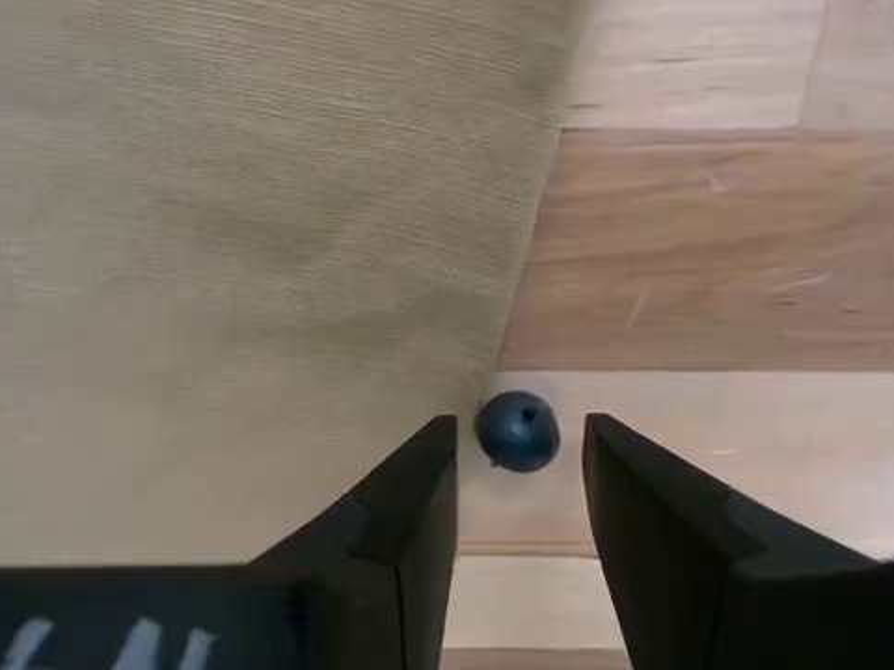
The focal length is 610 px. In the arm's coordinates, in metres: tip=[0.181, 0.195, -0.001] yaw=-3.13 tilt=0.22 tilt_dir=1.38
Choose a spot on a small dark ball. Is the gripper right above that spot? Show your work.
Small dark ball: pixel (516, 417)
Going straight down, the gripper lands at: (529, 429)
Error right in the image ~ -0.002 m
Error up in the image ~ 0.001 m
Image right, in the arm's axes = (cos(yaw), sin(yaw)) = (cos(-3.13), sin(-3.13)) = (-1.000, -0.012)
Image up, in the arm's axes = (-sin(yaw), cos(yaw)) = (0.012, -1.000)
Move = error right * image right + error up * image up = -0.002 * (-1.000, -0.012) + 0.001 * (0.012, -1.000) = (0.002, -0.001) m
New position = tip + move = (0.181, 0.195) + (0.002, -0.001) = (0.183, 0.194) m
Distance to move = sqrt(0.002**2 + (-0.001)**2) = 0.002 m
Lined up (within 0.02 m)? 0.002 < 0.02, so yes
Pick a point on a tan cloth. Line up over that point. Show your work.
Tan cloth: pixel (202, 188)
Going straight down, the gripper lands at: (529, 429)
Error right in the image ~ -0.054 m
Error up in the image ~ 0.043 m
Image right, in the arm's axes = (cos(yaw), sin(yaw)) = (cos(-3.13), sin(-3.13)) = (-1.000, -0.012)
Image up, in the arm's axes = (-sin(yaw), cos(yaw)) = (0.012, -1.000)
Move = error right * image right + error up * image up = -0.054 * (-1.000, -0.012) + 0.043 * (0.012, -1.000) = (0.055, -0.042) m
New position = tip + move = (0.181, 0.195) + (0.055, -0.042) = (0.236, 0.153) m
Distance to move = sqrt(0.055**2 + (-0.042)**2) = 0.069 m
Lined up to begin with (within 0.02 m)? 0.069 >= 0.02, so no
